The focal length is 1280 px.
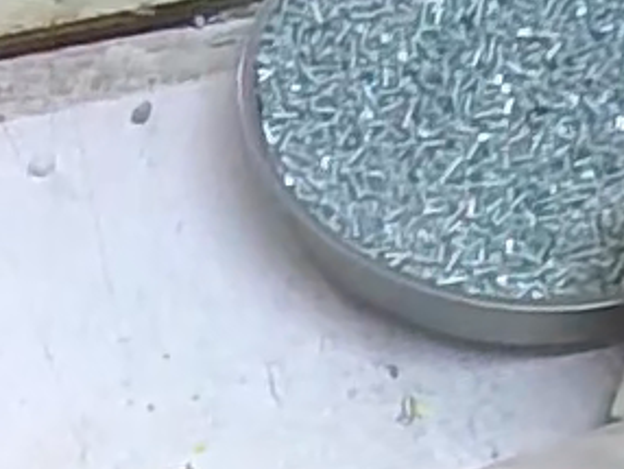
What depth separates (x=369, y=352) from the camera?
302 mm

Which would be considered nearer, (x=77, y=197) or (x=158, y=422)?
(x=158, y=422)

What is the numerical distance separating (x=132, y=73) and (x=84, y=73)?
0.014m

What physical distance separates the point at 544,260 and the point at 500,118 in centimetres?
4.2

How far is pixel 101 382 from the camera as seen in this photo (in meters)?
0.299

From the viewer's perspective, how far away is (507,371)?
0.298 m

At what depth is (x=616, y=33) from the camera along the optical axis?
0.330 metres

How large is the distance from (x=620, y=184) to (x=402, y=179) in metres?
0.052

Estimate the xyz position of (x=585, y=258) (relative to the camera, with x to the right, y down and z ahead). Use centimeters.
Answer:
(6.3, 0.6, 29.4)

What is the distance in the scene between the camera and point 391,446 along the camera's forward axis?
29.1 cm

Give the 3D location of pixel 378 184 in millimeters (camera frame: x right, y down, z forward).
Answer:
(16, -12, 314)

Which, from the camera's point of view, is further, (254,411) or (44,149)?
(44,149)

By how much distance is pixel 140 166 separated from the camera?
0.340 meters

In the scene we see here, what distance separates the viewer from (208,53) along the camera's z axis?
0.361 metres

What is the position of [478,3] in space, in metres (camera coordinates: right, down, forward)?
(0.044, -0.061, 0.341)

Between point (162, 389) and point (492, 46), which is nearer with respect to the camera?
point (162, 389)

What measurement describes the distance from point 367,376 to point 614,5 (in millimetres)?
119

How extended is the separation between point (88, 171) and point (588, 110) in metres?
0.131

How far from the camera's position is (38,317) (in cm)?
31.3

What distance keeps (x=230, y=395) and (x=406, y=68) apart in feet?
0.317

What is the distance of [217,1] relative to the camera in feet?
1.199
